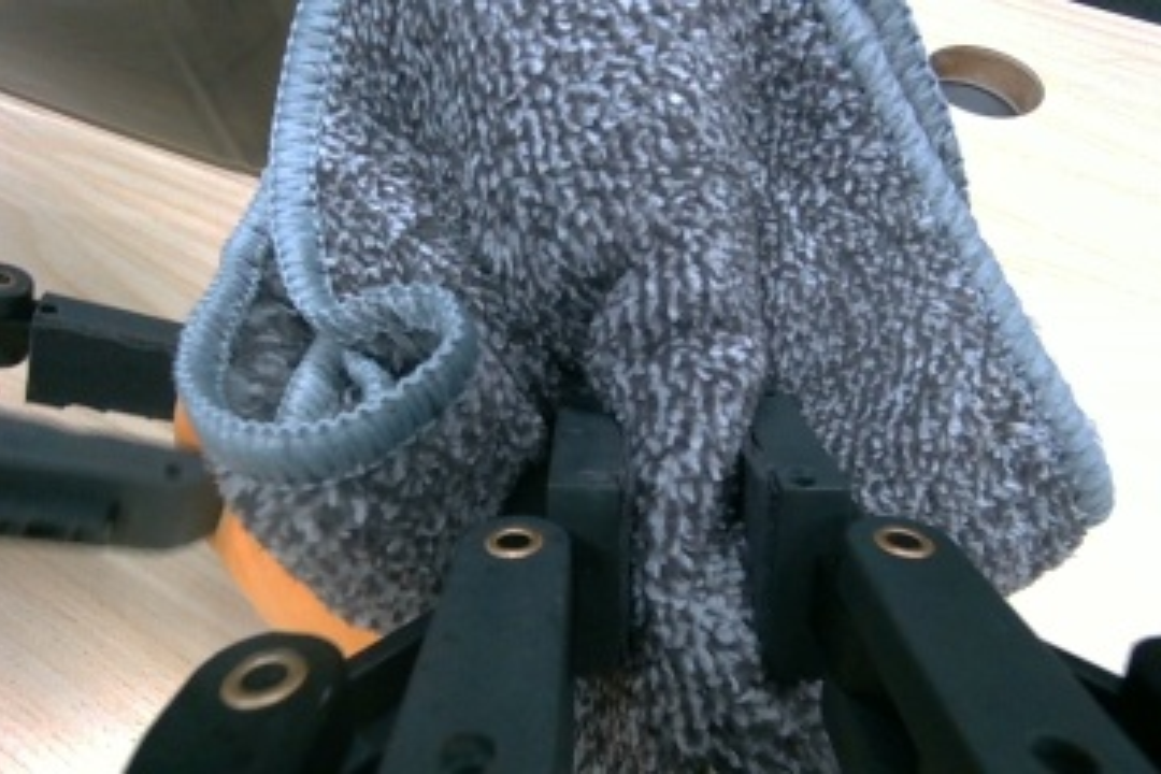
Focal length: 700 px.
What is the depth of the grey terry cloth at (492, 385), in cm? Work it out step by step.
Physical span: about 12.3 cm
Edge pixels: (182, 385), (1062, 385)
Span in pixels = 1062 - 182 = 880 px
Depth = focal length * physical span / span in pixels = 700 * 12.3 / 880 = 9.8 cm
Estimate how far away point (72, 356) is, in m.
0.14
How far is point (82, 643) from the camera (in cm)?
17.0
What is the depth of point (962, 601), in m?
0.06
